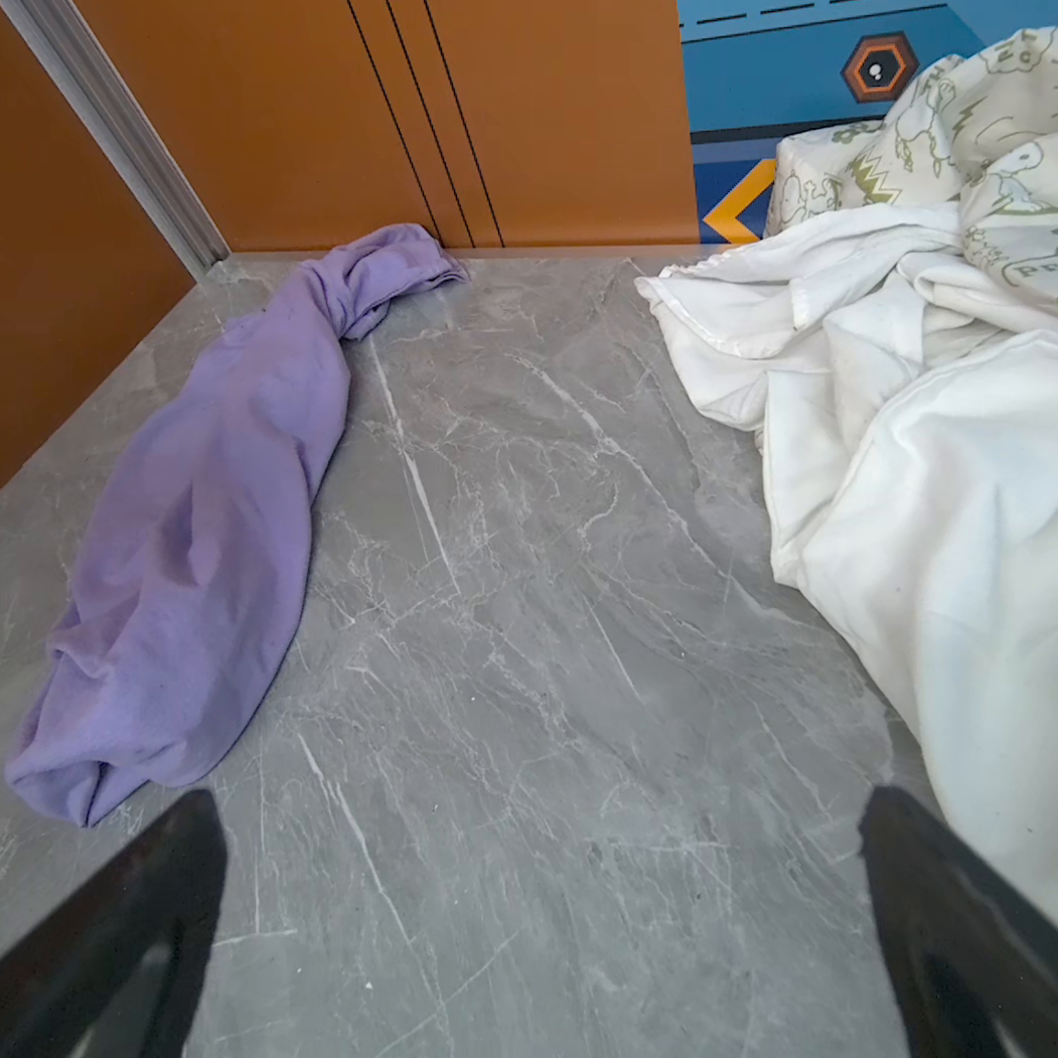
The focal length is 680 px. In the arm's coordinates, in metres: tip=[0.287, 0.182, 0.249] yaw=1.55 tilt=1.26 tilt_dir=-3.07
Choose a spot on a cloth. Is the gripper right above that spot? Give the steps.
Cloth: at (172, 636)
Spot straight below the gripper: (706, 1022)
Error right in the picture ≈ -0.255 m
Error up in the picture ≈ 0.158 m
Picture right, in the arm's axes = (cos(yaw), sin(yaw)) = (cos(1.55), sin(1.55)) = (0.021, 1.000)
Picture up, in the arm's axes = (-sin(yaw), cos(yaw)) = (-1.000, 0.021)
Move = error right × picture right + error up × picture up = -0.255 × (0.021, 1.000) + 0.158 × (-1.000, 0.021) = (-0.163, -0.252) m
Goal = tip + move = (0.287, 0.182) + (-0.163, -0.252) = (0.124, -0.070) m
Distance to move = √((-0.163)² + (-0.252)²) = 0.300 m
Lined up (within 0.02 m)? 0.300 ≥ 0.02, so no
